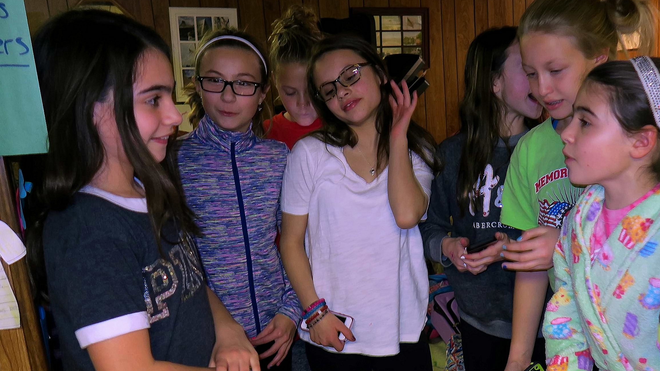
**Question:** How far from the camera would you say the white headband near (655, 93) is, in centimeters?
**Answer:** 130.3 cm.

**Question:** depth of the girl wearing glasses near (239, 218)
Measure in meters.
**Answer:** 1.748 m.

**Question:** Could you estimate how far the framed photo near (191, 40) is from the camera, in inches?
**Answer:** 157.5 in.

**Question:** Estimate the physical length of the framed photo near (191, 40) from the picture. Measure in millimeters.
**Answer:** 453 mm.

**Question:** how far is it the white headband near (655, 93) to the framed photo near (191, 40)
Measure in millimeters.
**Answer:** 3215 mm.

